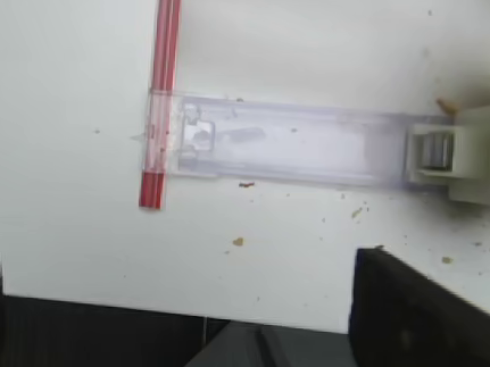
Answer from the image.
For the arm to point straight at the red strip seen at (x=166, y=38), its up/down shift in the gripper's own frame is 29 mm up.
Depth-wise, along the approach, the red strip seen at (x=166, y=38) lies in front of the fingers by 163 mm.
